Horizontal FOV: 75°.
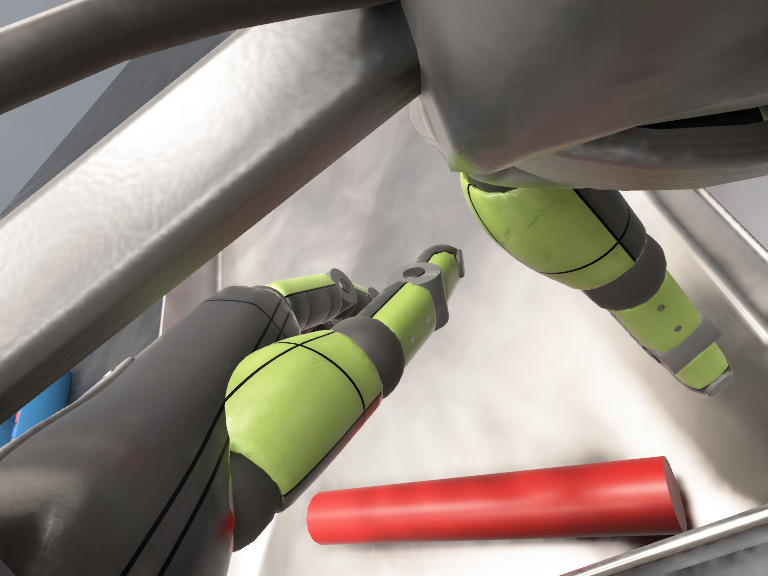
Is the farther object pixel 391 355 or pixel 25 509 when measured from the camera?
pixel 391 355

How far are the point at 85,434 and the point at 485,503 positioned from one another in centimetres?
18.2

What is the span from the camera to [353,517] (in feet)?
0.835

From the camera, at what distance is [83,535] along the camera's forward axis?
64 millimetres

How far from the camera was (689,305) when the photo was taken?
13.4 cm

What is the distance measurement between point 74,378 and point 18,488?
0.661 metres

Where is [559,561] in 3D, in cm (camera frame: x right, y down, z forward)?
(7.6, 11.9, 21.6)

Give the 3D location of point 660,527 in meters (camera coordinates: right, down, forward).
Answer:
(0.101, 0.088, 0.182)

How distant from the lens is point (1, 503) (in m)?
0.066

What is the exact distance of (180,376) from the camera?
0.311 feet

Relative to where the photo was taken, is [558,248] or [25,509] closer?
[25,509]

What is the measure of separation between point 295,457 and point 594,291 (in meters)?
0.084

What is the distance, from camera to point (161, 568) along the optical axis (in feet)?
0.223

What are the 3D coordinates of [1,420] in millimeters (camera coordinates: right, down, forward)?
(-34, 12, 44)

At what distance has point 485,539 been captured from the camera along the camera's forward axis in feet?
0.730

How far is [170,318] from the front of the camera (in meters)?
0.426

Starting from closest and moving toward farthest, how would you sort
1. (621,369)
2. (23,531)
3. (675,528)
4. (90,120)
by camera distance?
1. (23,531)
2. (675,528)
3. (621,369)
4. (90,120)

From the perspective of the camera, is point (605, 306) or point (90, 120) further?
point (90, 120)

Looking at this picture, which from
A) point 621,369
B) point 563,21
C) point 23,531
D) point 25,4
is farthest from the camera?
point 25,4

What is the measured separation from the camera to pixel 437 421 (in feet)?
0.928

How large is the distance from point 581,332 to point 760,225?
0.093m

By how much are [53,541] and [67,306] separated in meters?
0.042
